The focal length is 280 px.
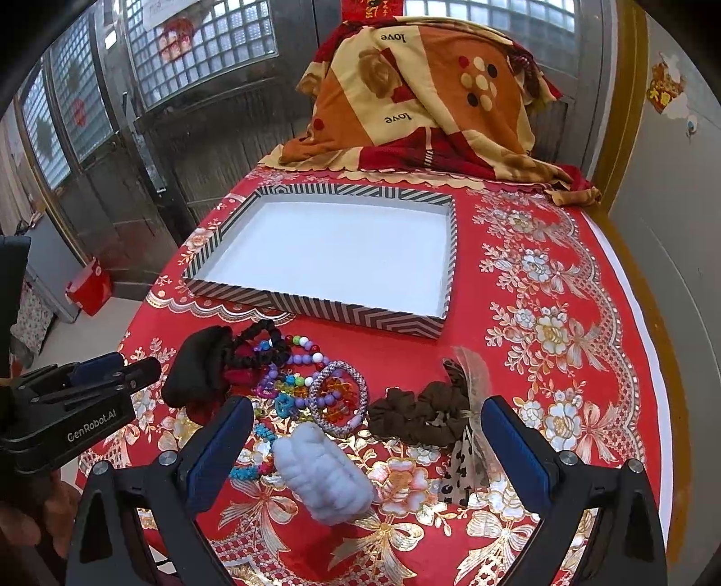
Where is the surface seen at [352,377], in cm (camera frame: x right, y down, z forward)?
(-1.0, 5.3, 25.1)

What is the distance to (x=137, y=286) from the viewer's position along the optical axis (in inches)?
61.60

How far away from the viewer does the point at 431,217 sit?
385mm

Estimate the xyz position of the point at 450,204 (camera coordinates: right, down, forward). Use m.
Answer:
(0.126, -0.167, 0.366)

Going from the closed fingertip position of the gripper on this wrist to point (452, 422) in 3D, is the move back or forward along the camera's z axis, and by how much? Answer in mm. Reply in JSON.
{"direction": "forward", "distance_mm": 68}

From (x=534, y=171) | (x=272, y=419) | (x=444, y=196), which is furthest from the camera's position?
(x=534, y=171)

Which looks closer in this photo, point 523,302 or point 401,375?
point 401,375

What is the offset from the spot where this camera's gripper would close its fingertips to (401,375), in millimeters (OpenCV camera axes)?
(34, 15, 124)

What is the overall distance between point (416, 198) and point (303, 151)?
1.099 feet

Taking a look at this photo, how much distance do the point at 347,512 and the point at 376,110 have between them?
26.96 inches

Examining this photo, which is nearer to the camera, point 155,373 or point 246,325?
point 155,373

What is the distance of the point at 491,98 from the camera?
0.411 m

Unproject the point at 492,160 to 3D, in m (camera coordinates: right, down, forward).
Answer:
(0.265, -0.326, 0.457)

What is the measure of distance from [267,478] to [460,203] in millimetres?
465

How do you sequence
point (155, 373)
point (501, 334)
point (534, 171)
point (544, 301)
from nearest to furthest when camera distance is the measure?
point (155, 373), point (501, 334), point (544, 301), point (534, 171)

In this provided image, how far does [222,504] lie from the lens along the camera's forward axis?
18.6 centimetres

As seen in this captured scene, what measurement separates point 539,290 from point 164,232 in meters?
1.440

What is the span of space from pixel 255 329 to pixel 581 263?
0.460m

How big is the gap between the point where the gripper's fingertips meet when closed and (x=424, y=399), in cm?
10.5

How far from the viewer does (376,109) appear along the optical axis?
19.23 inches

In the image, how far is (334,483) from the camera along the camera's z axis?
16.7 centimetres

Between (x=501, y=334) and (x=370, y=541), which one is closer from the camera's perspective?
(x=370, y=541)

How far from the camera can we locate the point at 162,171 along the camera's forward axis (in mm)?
853

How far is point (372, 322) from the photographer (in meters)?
0.272

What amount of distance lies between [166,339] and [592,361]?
1.715 feet

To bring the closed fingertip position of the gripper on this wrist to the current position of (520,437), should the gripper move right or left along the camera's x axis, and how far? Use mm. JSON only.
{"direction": "right", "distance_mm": 52}

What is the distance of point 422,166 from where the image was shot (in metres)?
0.483
